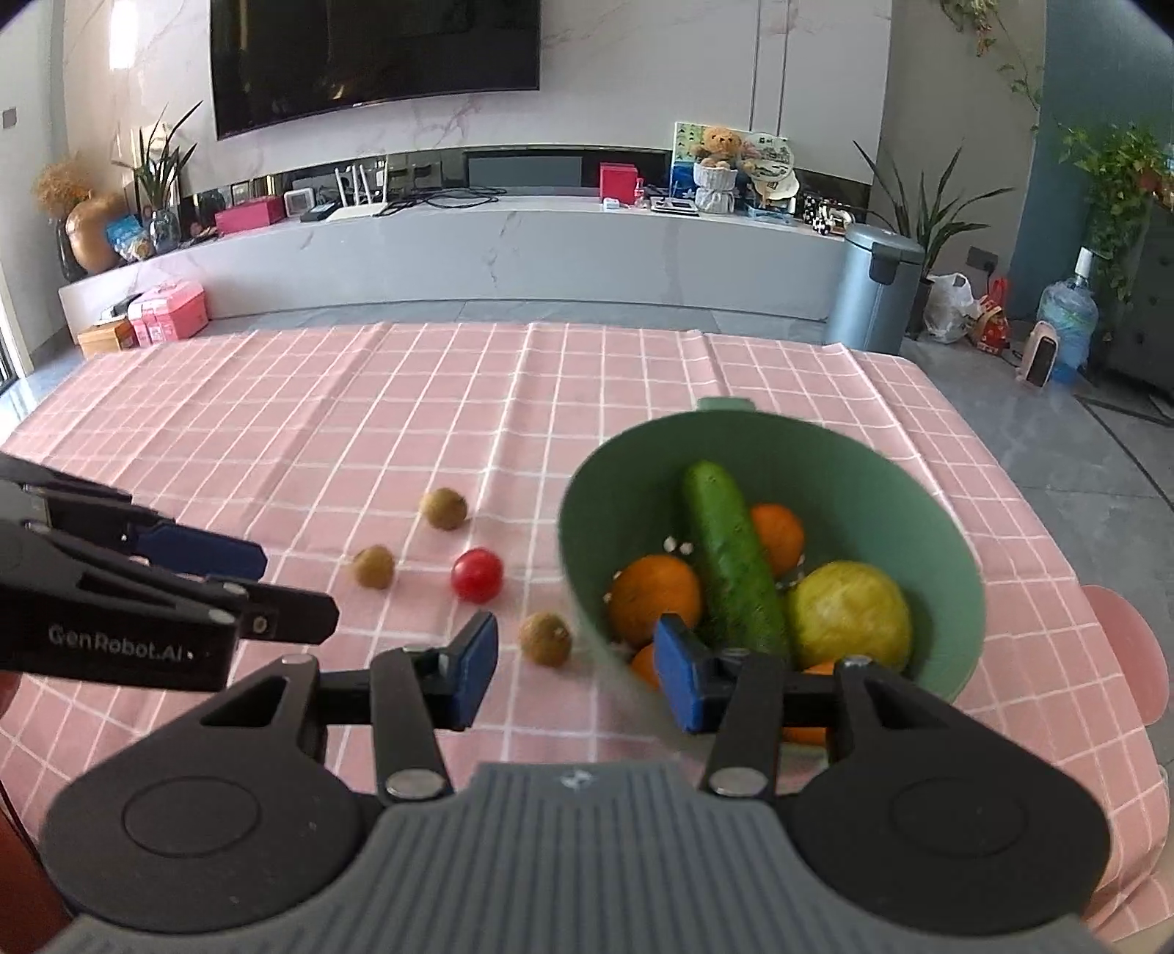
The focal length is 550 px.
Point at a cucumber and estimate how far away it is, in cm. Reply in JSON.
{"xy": [729, 566], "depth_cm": 23.9}
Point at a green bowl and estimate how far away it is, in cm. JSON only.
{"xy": [899, 526], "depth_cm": 25.0}
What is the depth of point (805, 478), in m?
0.286
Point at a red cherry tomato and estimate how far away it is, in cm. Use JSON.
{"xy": [478, 577], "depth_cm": 27.2}
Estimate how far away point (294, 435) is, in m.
0.396
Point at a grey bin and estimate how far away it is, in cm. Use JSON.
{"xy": [875, 285], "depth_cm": 122.6}
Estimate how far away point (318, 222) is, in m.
1.480
